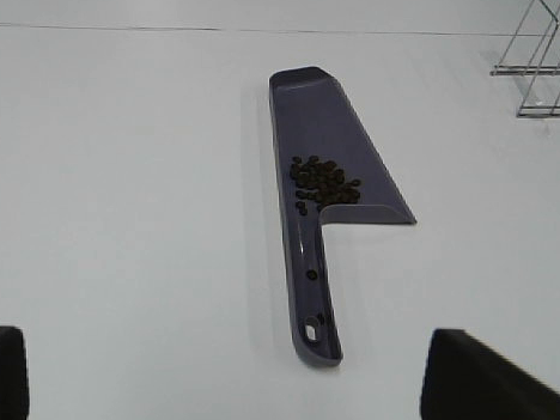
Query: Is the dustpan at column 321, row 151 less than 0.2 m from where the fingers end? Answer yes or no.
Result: no
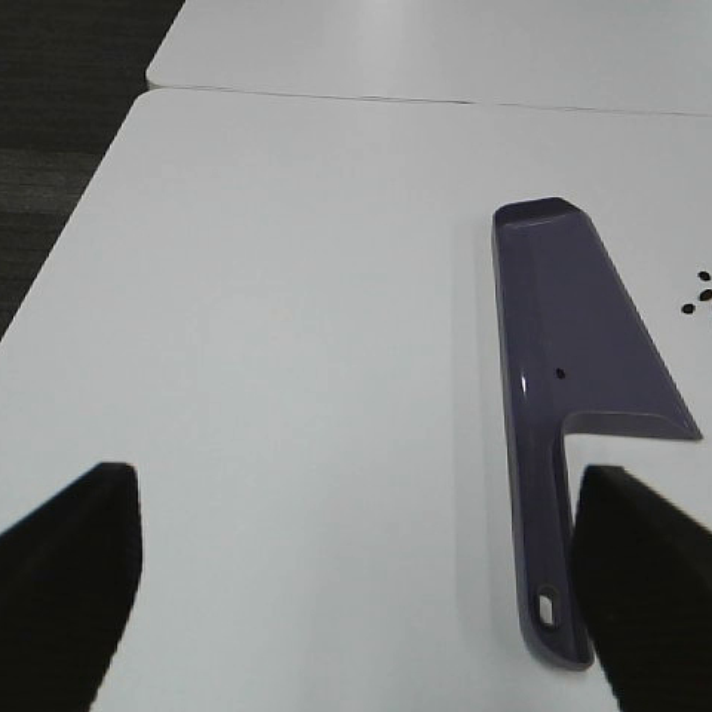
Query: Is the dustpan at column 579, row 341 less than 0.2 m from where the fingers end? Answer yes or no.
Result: no
